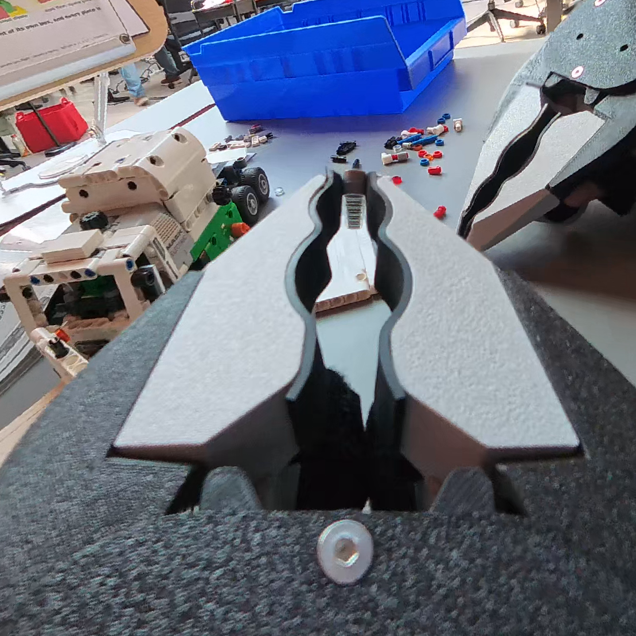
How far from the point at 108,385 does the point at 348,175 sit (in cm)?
8.7

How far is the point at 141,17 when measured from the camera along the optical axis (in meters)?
0.512

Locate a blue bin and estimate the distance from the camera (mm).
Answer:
[339, 56], 437 mm

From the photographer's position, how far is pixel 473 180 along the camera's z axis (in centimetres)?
25.3

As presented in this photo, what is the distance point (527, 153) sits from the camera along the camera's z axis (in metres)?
0.242

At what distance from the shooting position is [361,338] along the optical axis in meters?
0.248

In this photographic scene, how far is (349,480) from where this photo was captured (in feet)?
0.618

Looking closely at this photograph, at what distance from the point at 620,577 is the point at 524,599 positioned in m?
0.011

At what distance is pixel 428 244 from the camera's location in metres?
0.102

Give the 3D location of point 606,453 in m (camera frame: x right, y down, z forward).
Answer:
(0.040, 0.018, 0.065)

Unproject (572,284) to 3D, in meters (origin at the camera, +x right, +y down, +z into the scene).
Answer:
(0.133, -0.019, 0.230)

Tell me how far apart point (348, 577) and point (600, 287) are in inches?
8.73

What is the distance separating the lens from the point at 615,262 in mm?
231

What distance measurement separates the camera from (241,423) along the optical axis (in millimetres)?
72

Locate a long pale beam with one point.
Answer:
[354, 246]

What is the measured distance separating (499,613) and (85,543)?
46 mm
